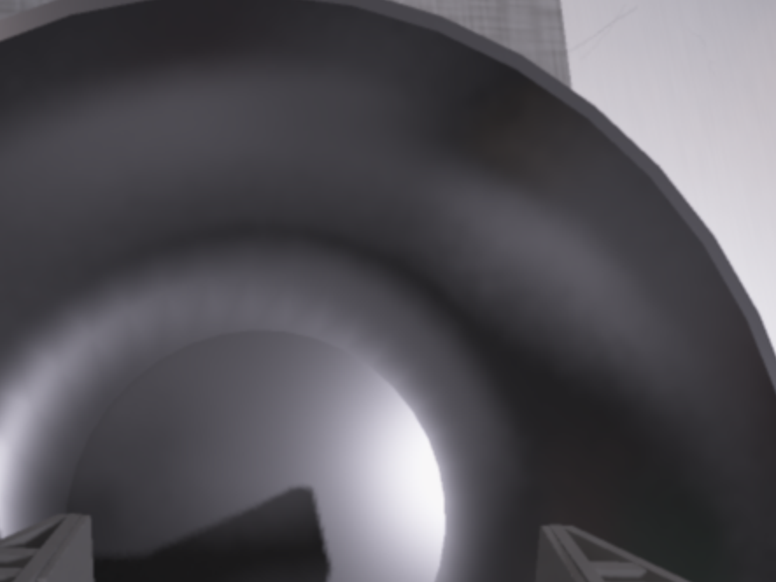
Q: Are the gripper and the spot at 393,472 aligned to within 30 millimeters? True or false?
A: true
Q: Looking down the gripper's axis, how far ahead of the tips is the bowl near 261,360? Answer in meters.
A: 0.049 meters
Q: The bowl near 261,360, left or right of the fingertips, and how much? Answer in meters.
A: left 0.011 meters
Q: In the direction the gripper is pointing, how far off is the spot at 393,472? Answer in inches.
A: 1.8 inches
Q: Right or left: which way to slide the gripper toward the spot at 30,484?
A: left
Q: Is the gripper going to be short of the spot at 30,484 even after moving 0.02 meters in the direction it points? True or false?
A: true
